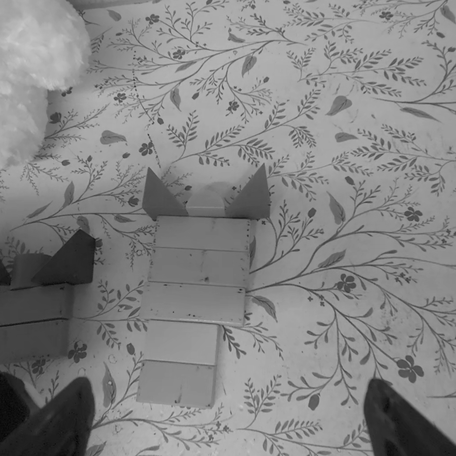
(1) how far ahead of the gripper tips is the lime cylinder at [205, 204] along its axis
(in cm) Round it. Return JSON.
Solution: {"result_cm": 19}
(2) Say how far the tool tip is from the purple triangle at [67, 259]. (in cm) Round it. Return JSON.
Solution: {"result_cm": 22}
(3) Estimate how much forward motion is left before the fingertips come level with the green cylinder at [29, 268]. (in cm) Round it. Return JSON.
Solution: {"result_cm": 17}
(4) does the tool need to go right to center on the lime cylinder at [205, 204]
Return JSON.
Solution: {"result": false}
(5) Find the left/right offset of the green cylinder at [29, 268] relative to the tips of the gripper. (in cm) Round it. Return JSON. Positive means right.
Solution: {"right_cm": -19}
